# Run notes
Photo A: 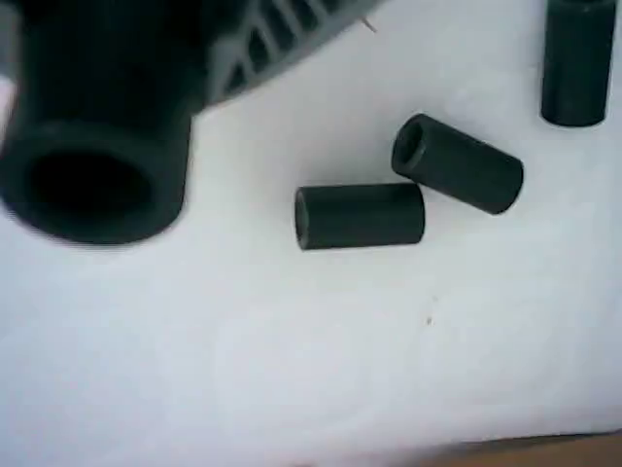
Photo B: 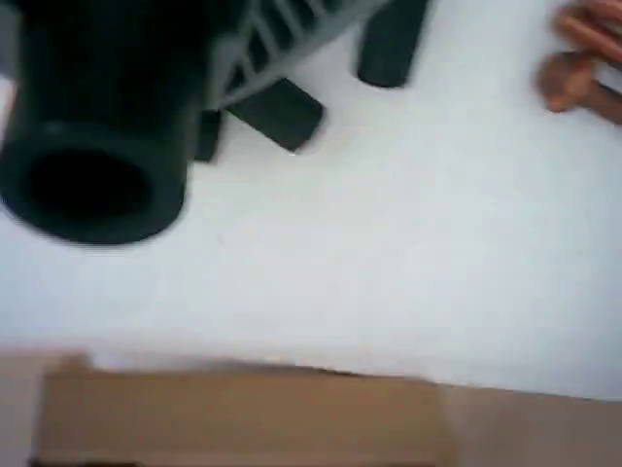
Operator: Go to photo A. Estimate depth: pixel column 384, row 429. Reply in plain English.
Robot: From the lens, pixel column 384, row 429 is about 21.1 cm away.
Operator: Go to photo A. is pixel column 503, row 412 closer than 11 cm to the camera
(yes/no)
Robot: no
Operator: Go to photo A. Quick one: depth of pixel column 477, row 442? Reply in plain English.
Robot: The picture puts pixel column 477, row 442 at a depth of 21.1 cm.
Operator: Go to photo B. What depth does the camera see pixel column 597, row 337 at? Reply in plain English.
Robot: The camera is separated from pixel column 597, row 337 by 25.5 cm.
